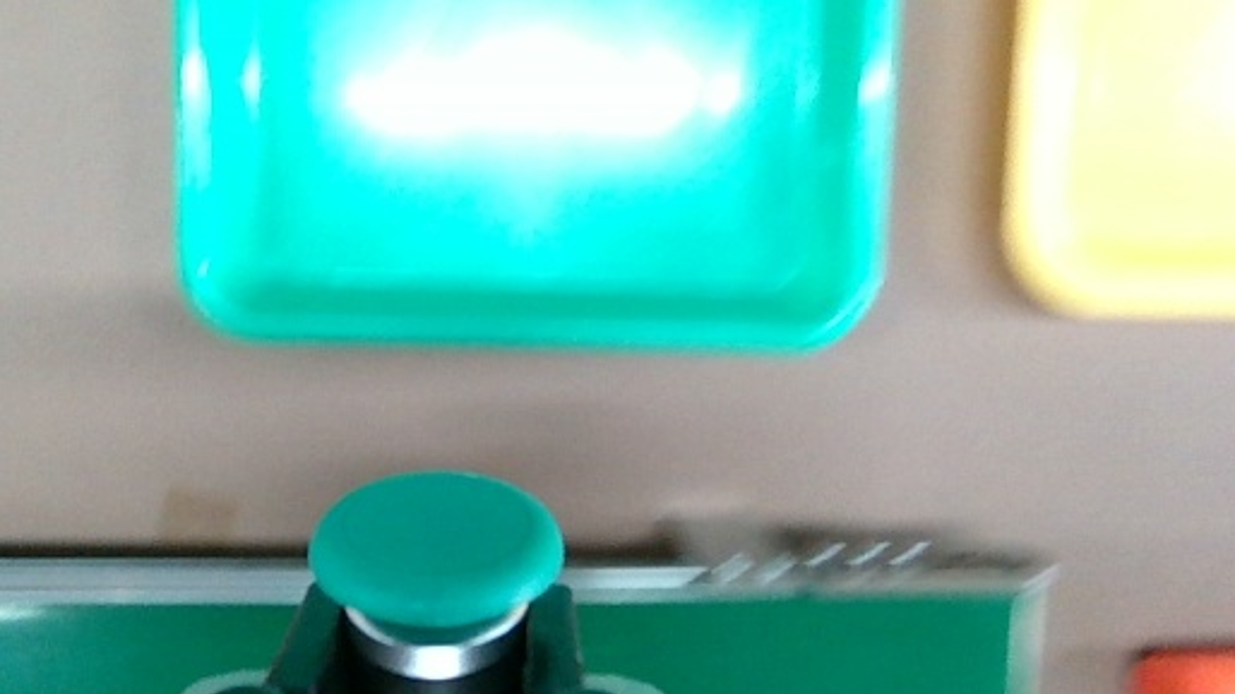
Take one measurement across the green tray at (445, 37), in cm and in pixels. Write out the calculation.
Actual span ≈ 25.1 cm
Opposite edges: (179, 37), (895, 37)
Span in the image = 895 - 179 = 716 px
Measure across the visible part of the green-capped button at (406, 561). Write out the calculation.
Actual span ≈ 3.8 cm
Opposite edges: (326, 588), (549, 514)
Span in the image = √((549 - 326)² + (588 - 514)²) = 235 px
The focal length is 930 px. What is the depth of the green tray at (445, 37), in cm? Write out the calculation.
Distance from the camera = focal length × actual span / span in the image = 930 × 25.1 / 716 = 32.6 cm
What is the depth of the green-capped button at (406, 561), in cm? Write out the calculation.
Distance from the camera = focal length × actual span / span in the image = 930 × 3.8 / 235 = 15.0 cm
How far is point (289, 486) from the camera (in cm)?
36.8
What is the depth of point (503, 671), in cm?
13.4
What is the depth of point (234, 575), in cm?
32.0
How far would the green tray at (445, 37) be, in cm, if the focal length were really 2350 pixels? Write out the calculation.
Distance from the camera = focal length × actual span / span in the image = 2350 × 25.1 / 716 = 82.4 cm
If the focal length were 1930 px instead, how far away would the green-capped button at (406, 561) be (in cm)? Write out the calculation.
Distance from the camera = focal length × actual span / span in the image = 1930 × 3.8 / 235 = 31.2 cm
